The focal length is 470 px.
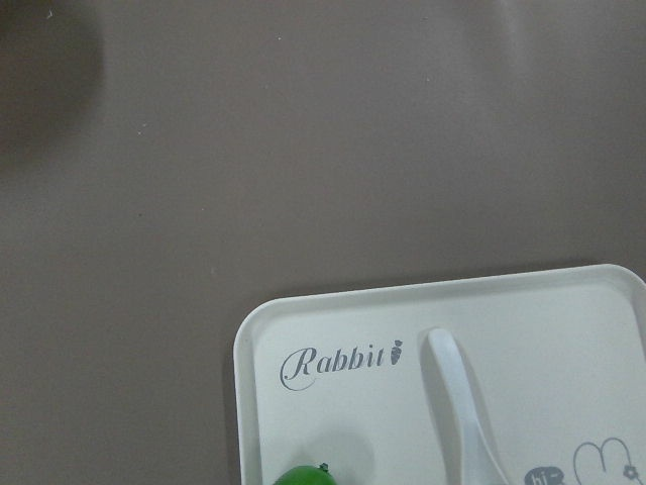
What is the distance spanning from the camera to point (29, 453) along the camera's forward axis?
302 millimetres

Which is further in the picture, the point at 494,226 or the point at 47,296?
the point at 494,226

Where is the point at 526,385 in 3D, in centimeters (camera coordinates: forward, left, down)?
(33.5, -14.5, 10.0)

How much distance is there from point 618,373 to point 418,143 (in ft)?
0.737

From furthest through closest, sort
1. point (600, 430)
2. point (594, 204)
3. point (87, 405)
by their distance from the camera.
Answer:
point (594, 204) → point (600, 430) → point (87, 405)

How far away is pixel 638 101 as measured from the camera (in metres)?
0.392

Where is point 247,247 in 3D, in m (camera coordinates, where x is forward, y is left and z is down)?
(0.341, 0.055, 0.001)

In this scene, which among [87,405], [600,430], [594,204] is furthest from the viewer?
[594,204]

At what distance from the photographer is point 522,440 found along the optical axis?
1.071 ft

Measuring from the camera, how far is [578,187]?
1.218 ft

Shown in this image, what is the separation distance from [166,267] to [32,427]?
0.133 metres

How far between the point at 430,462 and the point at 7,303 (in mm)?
308

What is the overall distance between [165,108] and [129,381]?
0.656 ft

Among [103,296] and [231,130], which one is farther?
[231,130]

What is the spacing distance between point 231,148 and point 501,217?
21.3 cm

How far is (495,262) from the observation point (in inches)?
13.91

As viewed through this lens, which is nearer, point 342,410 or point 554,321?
point 342,410

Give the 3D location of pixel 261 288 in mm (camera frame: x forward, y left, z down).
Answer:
(335, 44, 31)

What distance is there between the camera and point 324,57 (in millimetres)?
377

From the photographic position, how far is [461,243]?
0.355 metres

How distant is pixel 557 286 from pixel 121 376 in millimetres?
319

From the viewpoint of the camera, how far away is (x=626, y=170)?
378mm

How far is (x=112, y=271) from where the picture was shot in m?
0.329
